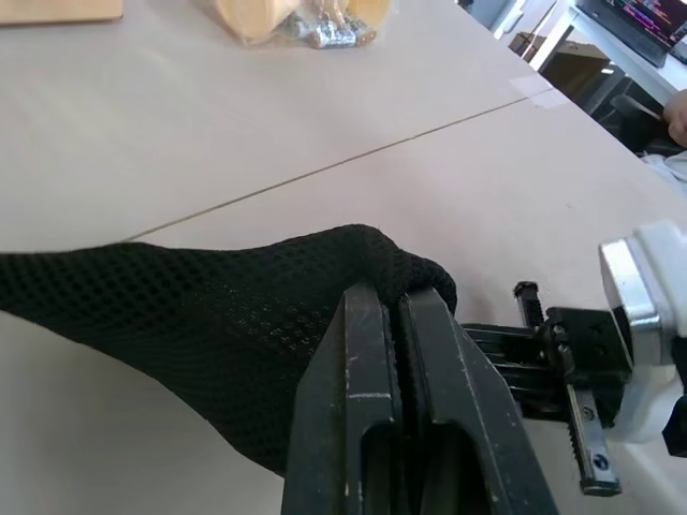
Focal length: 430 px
farther of point 615,363 and point 359,363: point 615,363
camera range to point 439,333: 0.070 meters
farther of point 357,287 and point 598,411: point 598,411
camera depth of point 218,218: 0.216 meters
